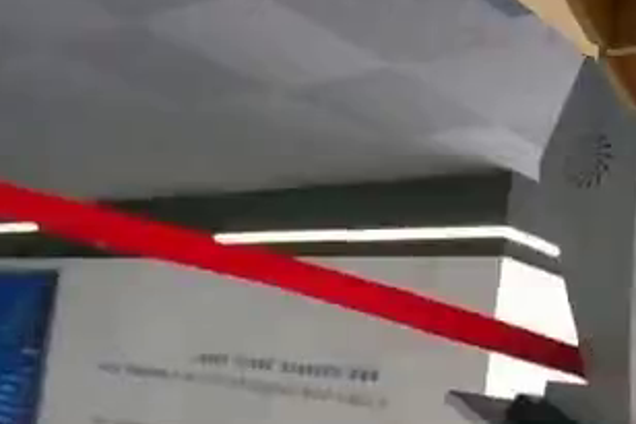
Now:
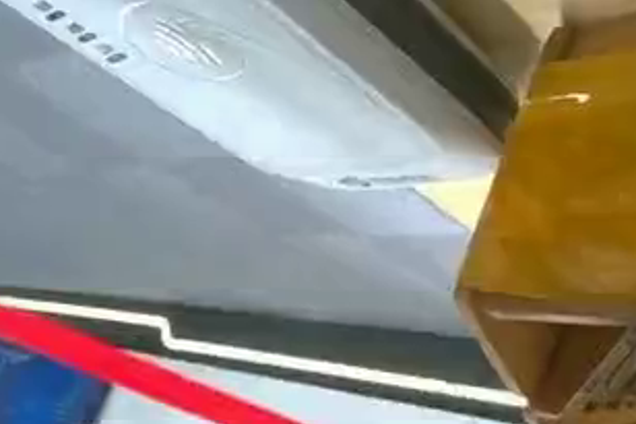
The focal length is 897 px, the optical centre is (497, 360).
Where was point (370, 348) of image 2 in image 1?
[309, 210]
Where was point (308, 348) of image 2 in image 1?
[246, 222]
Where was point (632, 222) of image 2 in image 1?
out of view
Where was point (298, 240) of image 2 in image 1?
[215, 109]
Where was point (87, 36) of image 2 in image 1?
out of view
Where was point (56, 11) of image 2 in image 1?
out of view
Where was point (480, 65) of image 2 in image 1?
out of view
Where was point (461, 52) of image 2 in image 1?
out of view
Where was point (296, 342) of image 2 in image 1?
[232, 218]
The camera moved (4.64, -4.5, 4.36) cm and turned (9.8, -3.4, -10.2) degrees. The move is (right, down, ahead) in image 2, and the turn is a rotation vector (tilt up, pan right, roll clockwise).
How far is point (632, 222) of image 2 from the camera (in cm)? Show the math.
In image 1: out of view, so can't triangulate
Estimated depth ≈ 16.6 cm
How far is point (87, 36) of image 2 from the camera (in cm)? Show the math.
In image 1: out of view, so can't triangulate
Estimated depth ≈ 21.2 cm
